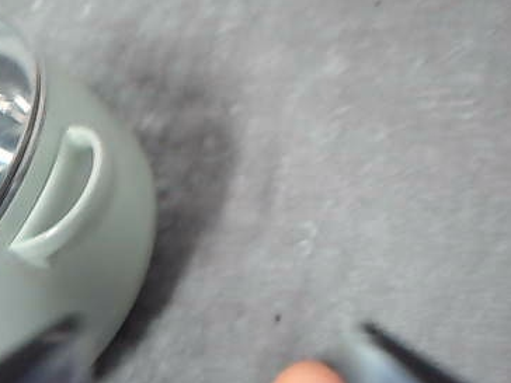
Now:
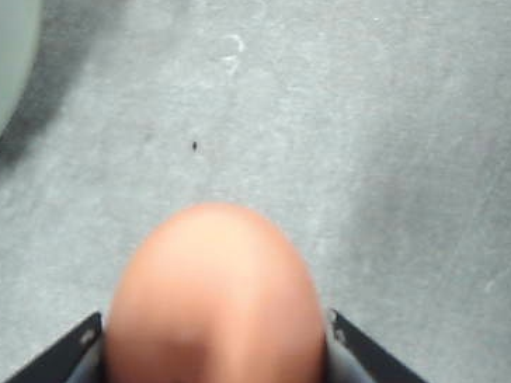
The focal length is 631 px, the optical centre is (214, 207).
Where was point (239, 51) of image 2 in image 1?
[312, 235]
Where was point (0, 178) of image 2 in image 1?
[125, 357]
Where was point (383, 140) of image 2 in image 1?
[444, 302]
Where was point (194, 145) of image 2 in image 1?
[277, 317]
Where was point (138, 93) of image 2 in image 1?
[232, 278]
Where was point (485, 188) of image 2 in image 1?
out of view
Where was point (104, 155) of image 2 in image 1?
[205, 332]
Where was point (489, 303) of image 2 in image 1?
out of view
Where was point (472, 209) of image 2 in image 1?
out of view
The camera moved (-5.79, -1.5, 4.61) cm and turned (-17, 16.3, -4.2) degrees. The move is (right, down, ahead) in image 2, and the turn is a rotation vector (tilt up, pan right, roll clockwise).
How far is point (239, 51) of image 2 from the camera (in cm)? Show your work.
In image 1: (312, 235)
Lens distortion: small
With the camera's turn undone = (312, 235) rotated by (17, -16.3, 4.2) degrees = (135, 44)
Shift in x = 135 - 239 = -104 px
Pixels from centre = 135 - 214 = -79 px
Depth = (focal length * move right - pixels from centre * move ahead) / shift = (631 * (-5.79) - (-79) * 4.61) / (-104) = (-3653.49 - (-364.19)) / (-104) = -3289.3 / (-104) = 31.6 cm
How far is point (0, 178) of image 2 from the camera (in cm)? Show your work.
In image 1: (125, 357)
Lens distortion: small
With the camera's turn undone = (125, 357) rotated by (17, -16.3, 4.2) degrees = (-72, 156)
Shift in x = -72 - 0 = -72 px
Pixels from centre = -72 - 214 = -286 px
Depth = (focal length * move right - pixels from centre * move ahead) / shift = (631 * (-5.79) - (-286) * 4.61) / (-72) = (-3653.49 - (-1318.46)) / (-72) = -2335.03 / (-72) = 32.4 cm
